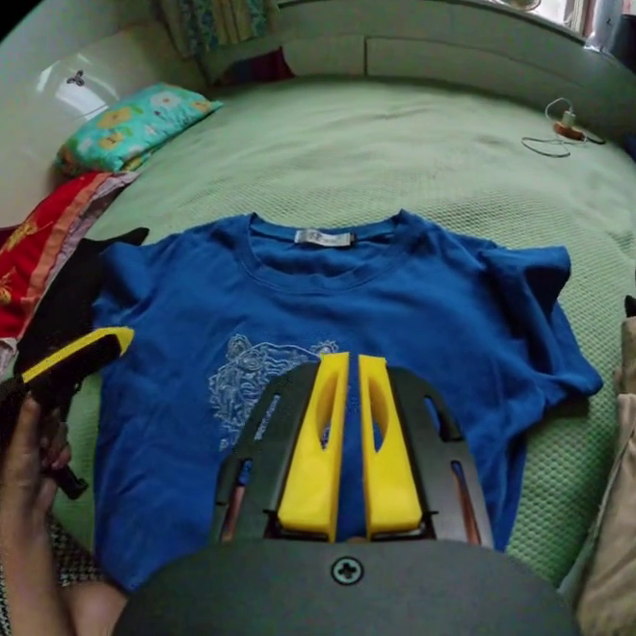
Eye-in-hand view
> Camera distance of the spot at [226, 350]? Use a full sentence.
The camera is separated from the spot at [226, 350] by 27.9cm.
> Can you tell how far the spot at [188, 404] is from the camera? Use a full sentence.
The depth of the spot at [188, 404] is 25.5cm.
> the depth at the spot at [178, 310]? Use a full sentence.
The camera sees the spot at [178, 310] at a depth of 31.9cm.
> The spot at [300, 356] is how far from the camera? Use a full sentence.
The camera is separated from the spot at [300, 356] by 25.9cm.
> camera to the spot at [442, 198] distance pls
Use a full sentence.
The estimated depth of the spot at [442, 198] from the camera is 35.9cm.
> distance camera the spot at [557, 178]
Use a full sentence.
From the lens, the spot at [557, 178] is about 39.6cm away.
